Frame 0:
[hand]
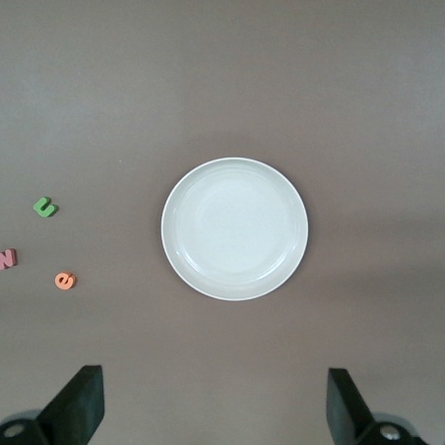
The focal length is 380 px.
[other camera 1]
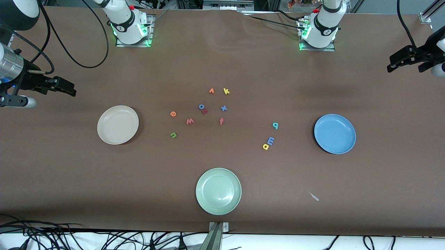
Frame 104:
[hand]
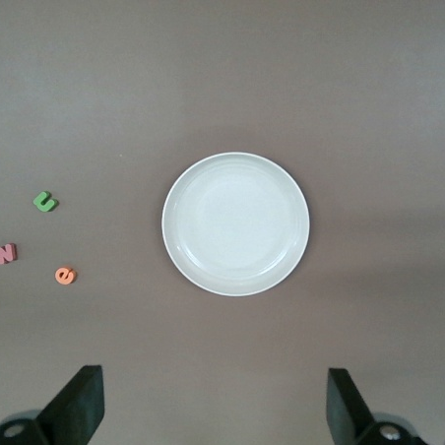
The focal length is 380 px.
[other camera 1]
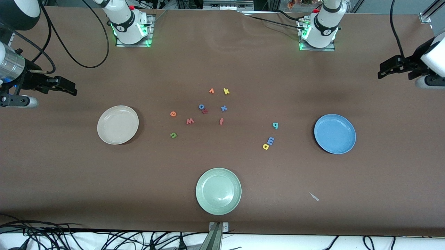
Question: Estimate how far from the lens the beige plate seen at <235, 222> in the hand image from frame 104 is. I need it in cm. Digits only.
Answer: 53.5

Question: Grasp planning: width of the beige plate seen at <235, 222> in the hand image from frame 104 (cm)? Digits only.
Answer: 20.0

